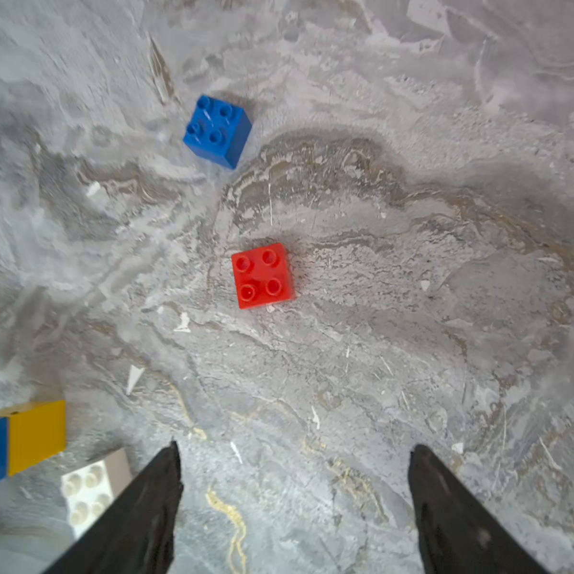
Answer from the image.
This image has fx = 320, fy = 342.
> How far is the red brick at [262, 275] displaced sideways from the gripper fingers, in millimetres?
left: 22 millimetres
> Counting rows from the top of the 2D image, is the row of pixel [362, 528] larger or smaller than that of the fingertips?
larger
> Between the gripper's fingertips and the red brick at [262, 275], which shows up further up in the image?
the red brick at [262, 275]
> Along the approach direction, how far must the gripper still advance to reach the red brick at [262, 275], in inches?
about 4.4 inches
